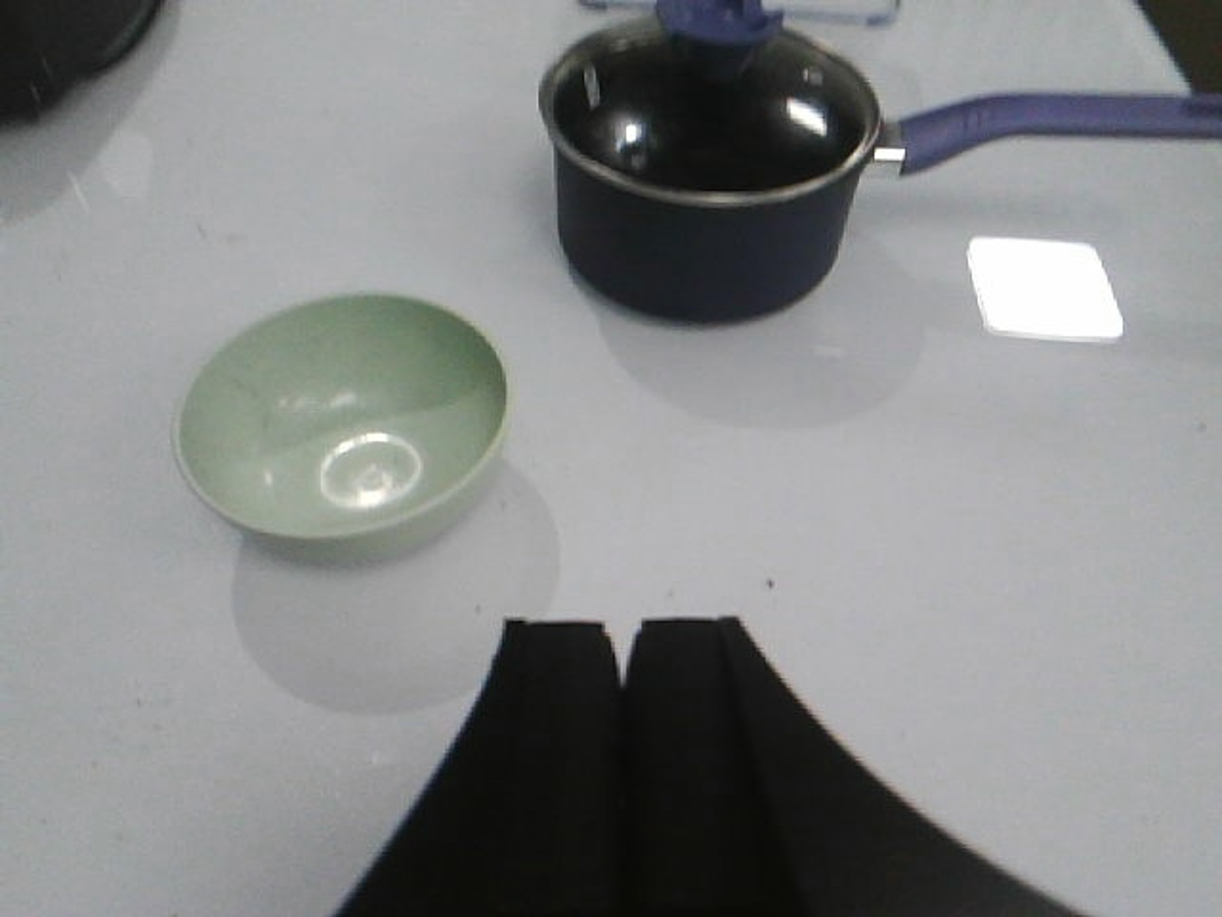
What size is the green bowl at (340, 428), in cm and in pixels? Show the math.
Physical size ≈ 13.3 cm
Edge pixels: (178, 422), (505, 422)
Size in pixels = 505 - 178 = 327 px
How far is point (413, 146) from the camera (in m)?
0.599
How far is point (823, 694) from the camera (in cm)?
37.2
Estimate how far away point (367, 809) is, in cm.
34.2
